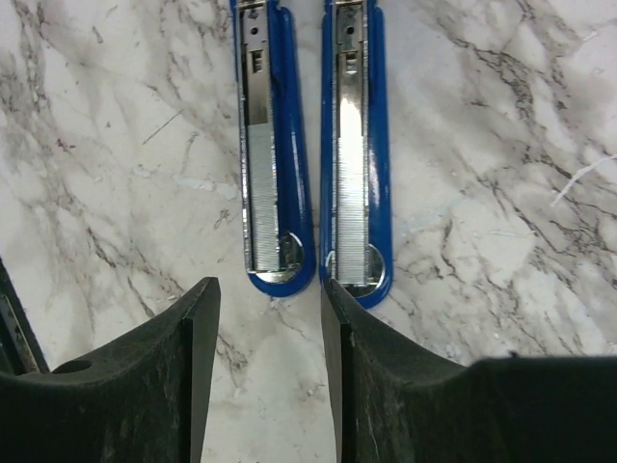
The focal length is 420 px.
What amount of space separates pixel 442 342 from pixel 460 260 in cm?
4.1

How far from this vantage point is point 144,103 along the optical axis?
24.2 centimetres

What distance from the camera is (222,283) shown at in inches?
9.01

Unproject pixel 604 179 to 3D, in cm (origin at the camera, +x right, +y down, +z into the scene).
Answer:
(13.6, -2.4, 19.8)

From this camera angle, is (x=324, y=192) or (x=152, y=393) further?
(x=324, y=192)

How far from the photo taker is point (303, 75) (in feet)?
0.738

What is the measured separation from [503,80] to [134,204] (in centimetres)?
20.8

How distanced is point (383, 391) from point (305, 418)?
0.578ft

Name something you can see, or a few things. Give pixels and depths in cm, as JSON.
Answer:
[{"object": "stapler", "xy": [355, 174], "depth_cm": 19.0}, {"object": "ribbed silvery staple strip", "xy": [264, 203], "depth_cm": 19.6}]

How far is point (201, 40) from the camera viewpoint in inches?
9.34

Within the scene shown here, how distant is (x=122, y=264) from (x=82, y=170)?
64 mm

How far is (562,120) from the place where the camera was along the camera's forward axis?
0.202 meters

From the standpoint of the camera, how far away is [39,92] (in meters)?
0.256

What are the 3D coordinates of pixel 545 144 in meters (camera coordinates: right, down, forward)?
(0.112, -0.041, 0.203)

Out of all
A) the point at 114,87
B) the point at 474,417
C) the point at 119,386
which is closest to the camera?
the point at 474,417

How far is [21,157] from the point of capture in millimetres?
257

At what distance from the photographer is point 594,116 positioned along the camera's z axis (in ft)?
0.655

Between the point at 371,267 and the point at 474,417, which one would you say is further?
the point at 371,267
